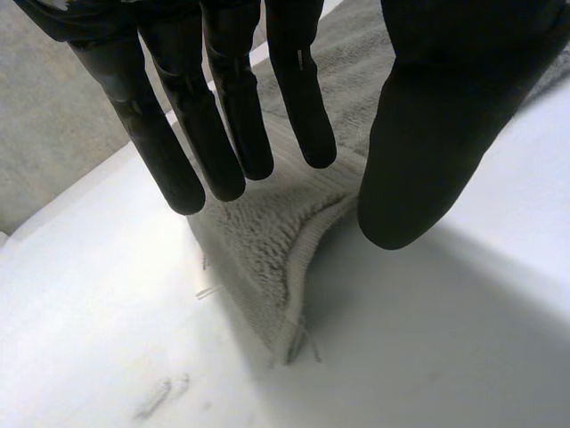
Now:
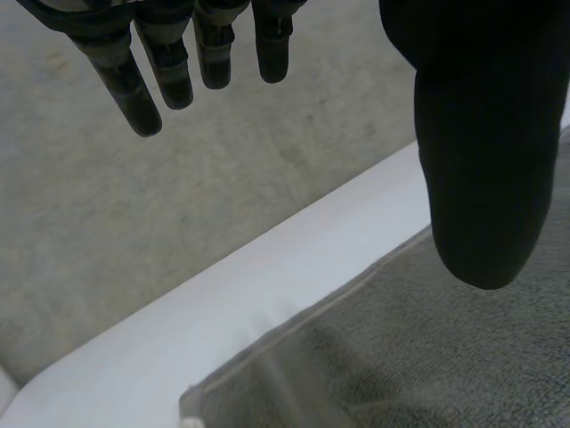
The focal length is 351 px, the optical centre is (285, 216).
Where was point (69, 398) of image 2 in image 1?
[50, 227]
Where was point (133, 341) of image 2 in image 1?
[102, 178]
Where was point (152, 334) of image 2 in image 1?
[119, 169]
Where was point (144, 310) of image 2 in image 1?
[112, 157]
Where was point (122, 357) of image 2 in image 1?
[93, 190]
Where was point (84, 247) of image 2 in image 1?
[31, 94]
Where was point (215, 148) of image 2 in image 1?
out of view
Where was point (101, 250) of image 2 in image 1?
[52, 96]
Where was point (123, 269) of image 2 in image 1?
[80, 117]
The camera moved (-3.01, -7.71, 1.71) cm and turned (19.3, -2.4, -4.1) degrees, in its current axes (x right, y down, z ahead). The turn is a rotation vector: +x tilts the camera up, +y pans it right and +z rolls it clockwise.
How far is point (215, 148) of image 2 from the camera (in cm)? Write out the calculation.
Match in image 1: out of view, so can't triangulate
Estimated depth ≈ 63.0 cm
